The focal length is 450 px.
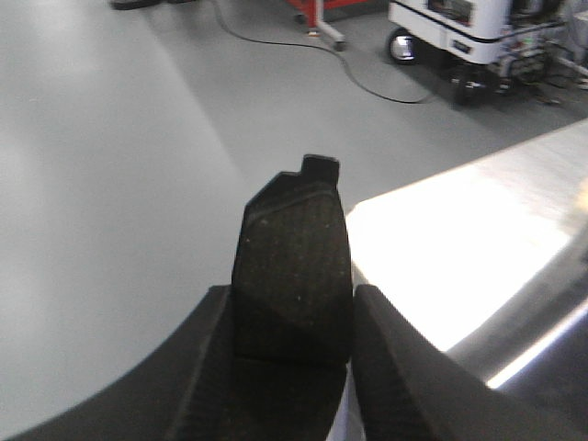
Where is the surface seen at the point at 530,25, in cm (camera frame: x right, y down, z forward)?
(100.1, -76.6, 194.1)

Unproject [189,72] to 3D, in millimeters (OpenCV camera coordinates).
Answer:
(-580, -744, 2534)

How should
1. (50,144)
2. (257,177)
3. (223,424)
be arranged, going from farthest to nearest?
1. (50,144)
2. (257,177)
3. (223,424)

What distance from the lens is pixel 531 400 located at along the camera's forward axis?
32.1cm

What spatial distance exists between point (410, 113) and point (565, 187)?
171.8 cm

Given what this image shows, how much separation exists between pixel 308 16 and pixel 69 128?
5.198 ft

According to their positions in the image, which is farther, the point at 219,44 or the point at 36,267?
the point at 219,44

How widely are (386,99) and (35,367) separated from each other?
178.1 centimetres

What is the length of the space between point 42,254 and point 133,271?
33.3 cm

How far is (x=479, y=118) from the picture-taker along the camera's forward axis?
80.61 inches

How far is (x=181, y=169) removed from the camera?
184.2 centimetres

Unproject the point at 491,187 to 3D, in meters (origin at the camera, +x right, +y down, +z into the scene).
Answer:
(0.200, -0.018, 0.463)

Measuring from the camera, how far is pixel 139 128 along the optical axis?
6.880ft

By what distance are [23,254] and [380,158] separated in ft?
4.40

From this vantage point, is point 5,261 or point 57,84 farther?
point 57,84

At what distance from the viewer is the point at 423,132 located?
1.98 m

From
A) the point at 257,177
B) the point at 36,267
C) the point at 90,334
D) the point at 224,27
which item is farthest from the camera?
the point at 224,27

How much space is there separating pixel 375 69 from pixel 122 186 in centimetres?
145.9

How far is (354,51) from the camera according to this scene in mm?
2642

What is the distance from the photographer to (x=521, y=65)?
6.603 feet

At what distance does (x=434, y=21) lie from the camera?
2.10 metres

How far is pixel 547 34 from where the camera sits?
200.1 cm

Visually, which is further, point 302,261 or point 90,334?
point 90,334
